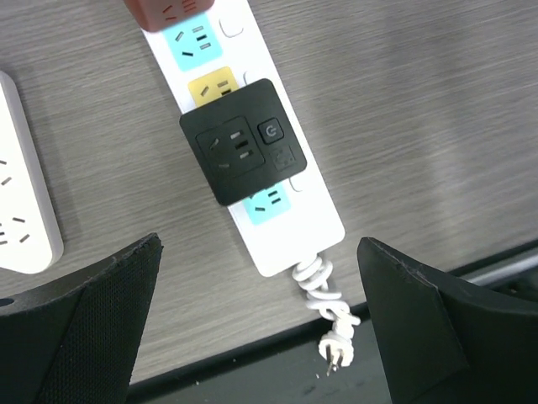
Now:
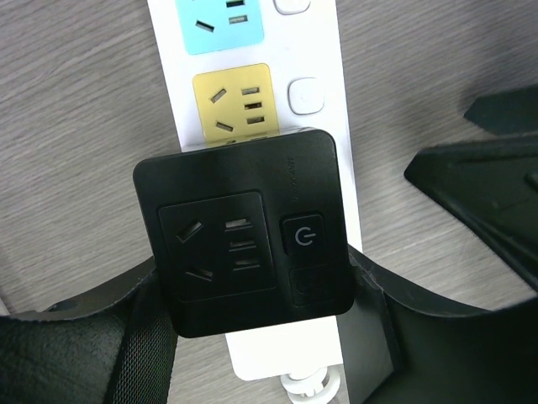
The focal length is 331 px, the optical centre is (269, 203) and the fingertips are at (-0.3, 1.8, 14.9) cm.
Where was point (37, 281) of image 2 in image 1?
[79, 179]
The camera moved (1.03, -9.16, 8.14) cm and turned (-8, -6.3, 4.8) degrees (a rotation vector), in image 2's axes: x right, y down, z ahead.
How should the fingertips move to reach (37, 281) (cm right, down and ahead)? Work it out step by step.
Match in image 1: (79, 179)
Lens distortion: small
Without the rotation = (79, 179) rotated by (8, 6.3, -4.8) degrees = (119, 148)
Parallax in y = 148 − 281 = -133 px
Pixels from centre = 148 − 203 = -55 px
Depth = (focal length × move down − pixels from centre × move ahead) / parallax = (331 × (-9.16) − (-55) × 8.14) / (-133) = (-3031.96 − (-447.7)) / (-133) = -2584.26 / (-133) = 19.4 cm
Right of the camera ≈ -13.8 cm
Down from the camera ≈ 4.6 cm
From the fingertips = (right, down, depth) − fingertips = (-13.8, 4.6, 19.4) − (-0.3, 1.8, 14.9) = (-13.5, 2.8, 4.5) cm
Between the fingers? no
